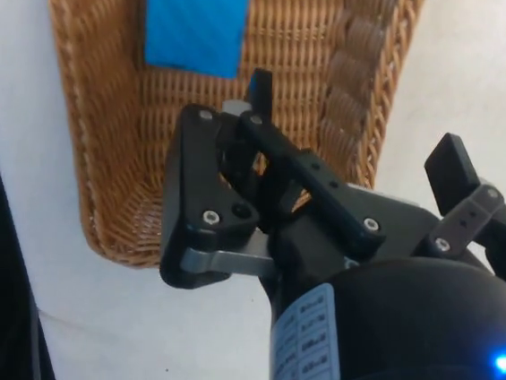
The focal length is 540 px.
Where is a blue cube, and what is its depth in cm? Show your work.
Pixel: (198, 21)
Endpoints: (146, 9), (246, 23)
Size in the image = sqrt((246 - 146)^2 + (23 - 9)^2) = 101 px
Physical size ≈ 5.0 cm
Depth = focal length * physical size / size in the image = 540 * 5.0 / 101 = 26.7 cm
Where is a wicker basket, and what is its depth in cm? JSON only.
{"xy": [99, 146], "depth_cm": 34.2}
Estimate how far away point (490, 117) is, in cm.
39.8
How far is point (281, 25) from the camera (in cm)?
34.1
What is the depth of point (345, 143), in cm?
35.4
